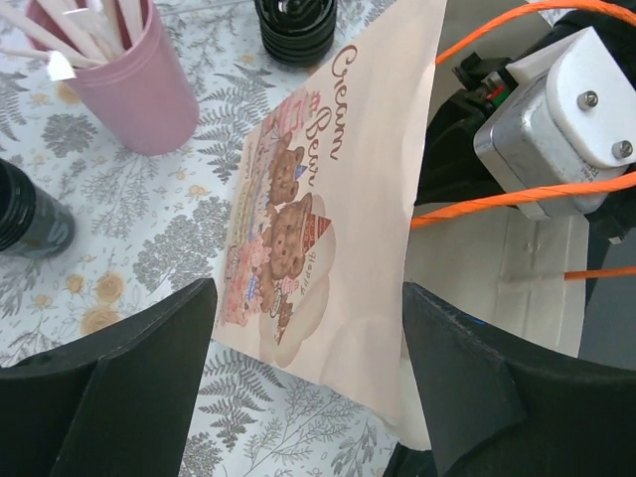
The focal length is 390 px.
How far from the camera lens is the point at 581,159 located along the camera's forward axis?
121 mm

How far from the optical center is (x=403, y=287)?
0.145 metres

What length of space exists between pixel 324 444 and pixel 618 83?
0.386m

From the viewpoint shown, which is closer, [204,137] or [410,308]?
[410,308]

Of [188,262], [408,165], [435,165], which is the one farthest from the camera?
[188,262]

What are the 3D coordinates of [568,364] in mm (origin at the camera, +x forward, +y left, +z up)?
(73, -49, -23)

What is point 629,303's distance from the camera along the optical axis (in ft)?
1.446

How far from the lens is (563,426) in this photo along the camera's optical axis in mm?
55

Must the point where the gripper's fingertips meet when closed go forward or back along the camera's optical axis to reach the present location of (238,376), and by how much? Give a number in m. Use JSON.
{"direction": "forward", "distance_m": 0.259}

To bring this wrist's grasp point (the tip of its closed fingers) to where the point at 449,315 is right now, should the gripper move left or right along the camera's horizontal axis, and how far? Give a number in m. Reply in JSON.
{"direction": "right", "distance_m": 0.039}

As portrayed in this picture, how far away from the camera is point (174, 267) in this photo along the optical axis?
429 millimetres

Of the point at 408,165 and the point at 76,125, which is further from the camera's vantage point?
the point at 76,125

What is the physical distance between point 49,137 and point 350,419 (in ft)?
1.541

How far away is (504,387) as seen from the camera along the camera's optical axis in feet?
0.230

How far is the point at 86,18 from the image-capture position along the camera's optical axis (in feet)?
0.833

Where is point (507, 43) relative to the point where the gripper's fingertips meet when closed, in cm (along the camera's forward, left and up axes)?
(6.7, -11.2, 12.9)

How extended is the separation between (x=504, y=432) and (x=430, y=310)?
45 mm

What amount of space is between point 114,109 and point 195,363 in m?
0.325

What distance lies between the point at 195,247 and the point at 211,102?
18.0 cm

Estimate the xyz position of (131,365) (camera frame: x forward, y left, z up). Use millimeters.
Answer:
(82, 38, -26)

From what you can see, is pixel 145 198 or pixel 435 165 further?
pixel 145 198

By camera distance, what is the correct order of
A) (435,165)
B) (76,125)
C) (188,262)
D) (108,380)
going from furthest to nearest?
(76,125) > (188,262) > (435,165) > (108,380)

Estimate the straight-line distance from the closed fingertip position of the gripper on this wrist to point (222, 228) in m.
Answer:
0.309

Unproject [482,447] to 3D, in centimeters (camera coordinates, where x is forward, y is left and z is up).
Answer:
(7.9, -3.5, -4.2)

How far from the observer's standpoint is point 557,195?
0.124m

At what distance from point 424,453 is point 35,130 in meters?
0.570

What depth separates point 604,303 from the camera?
0.440 meters
